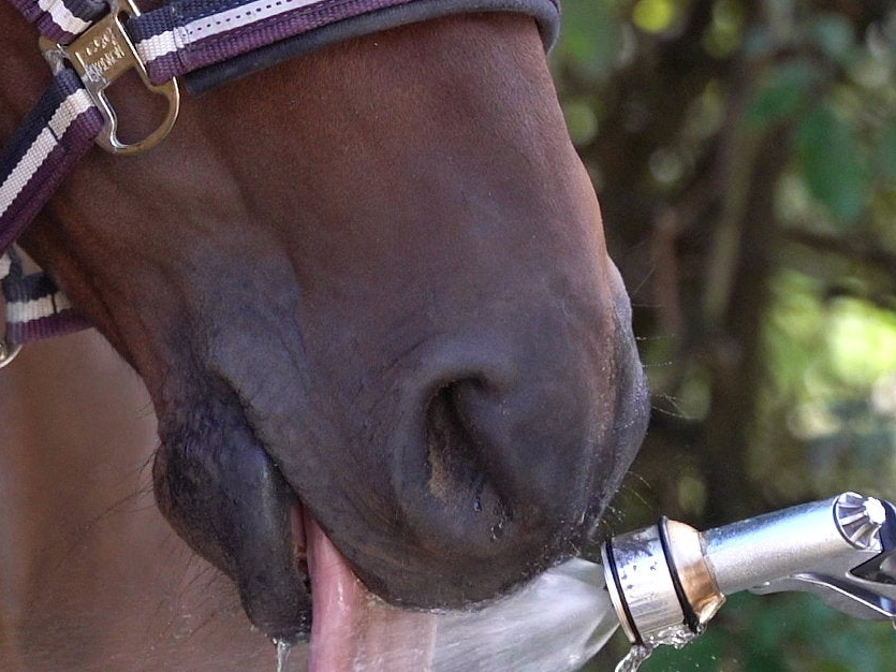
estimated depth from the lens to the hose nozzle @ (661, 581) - 108 cm
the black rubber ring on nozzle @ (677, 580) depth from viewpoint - 108 cm
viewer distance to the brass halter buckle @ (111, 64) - 104 cm
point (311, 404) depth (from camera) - 104 cm
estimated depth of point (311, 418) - 104 cm
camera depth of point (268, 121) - 105 cm
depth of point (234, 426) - 106 cm
